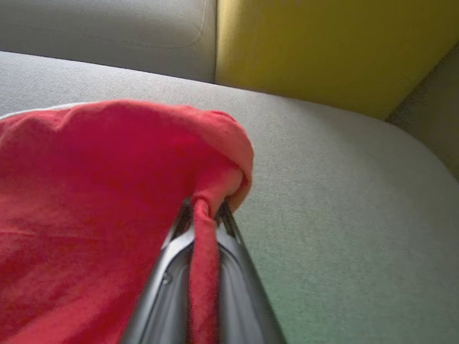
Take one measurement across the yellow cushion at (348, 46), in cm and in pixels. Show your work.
Physical size ≈ 32.3 cm
Edge pixels: (217, 46), (452, 46)
Size in the image = 452 - 217 = 235 px
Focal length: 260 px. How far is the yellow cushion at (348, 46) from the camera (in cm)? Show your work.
Distance = focal length * physical size / size in the image = 260 * 32.3 / 235 = 35.7 cm
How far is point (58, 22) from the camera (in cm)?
42.1
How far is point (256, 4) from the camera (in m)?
0.329
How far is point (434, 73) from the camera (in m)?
0.359
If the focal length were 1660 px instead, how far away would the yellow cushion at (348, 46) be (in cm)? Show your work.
Distance = focal length * physical size / size in the image = 1660 * 32.3 / 235 = 228.2 cm
